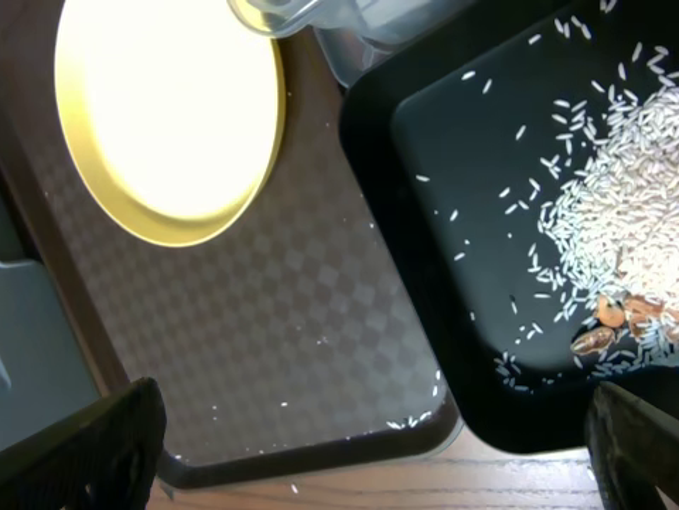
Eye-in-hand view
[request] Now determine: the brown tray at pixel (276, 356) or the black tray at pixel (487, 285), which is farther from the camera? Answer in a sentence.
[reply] The brown tray is deeper.
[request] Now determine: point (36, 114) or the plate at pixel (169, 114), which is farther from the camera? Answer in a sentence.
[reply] Point (36, 114) is deeper.
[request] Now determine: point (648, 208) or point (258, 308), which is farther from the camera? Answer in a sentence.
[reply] Point (258, 308) is deeper.
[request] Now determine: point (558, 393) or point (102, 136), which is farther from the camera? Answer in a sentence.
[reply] Point (102, 136) is deeper.
